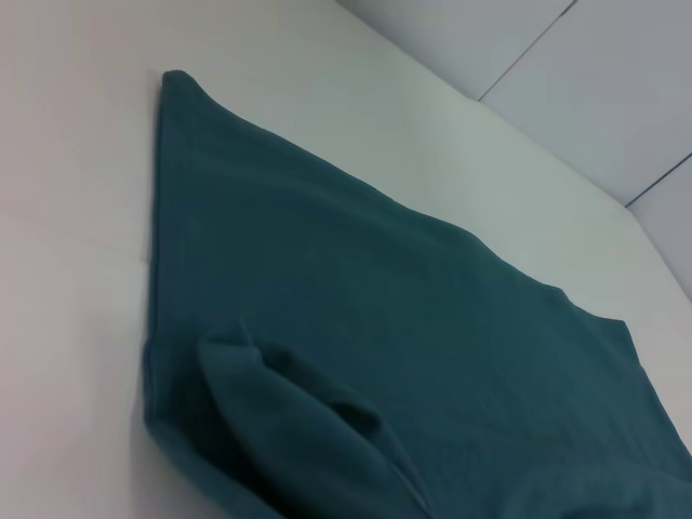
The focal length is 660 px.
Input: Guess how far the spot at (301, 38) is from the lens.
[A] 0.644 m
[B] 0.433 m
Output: [A]
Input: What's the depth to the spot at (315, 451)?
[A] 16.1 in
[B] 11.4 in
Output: [B]
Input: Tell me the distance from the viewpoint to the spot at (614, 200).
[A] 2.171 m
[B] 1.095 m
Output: [B]
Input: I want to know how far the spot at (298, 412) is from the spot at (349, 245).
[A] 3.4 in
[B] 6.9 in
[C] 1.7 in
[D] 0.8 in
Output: [B]
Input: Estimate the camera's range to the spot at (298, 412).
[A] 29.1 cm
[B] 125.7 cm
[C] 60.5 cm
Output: [A]
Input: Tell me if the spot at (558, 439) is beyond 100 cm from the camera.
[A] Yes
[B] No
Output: [B]
